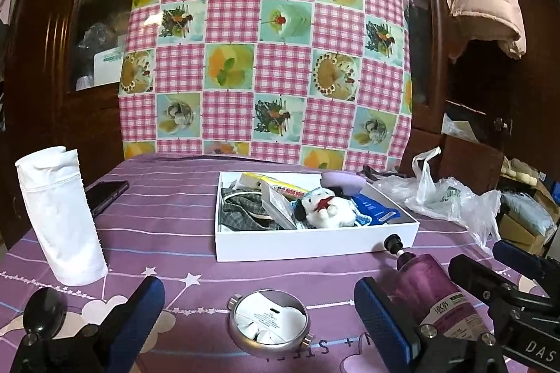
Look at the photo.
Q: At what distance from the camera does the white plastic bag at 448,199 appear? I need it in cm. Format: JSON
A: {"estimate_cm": 31.6}
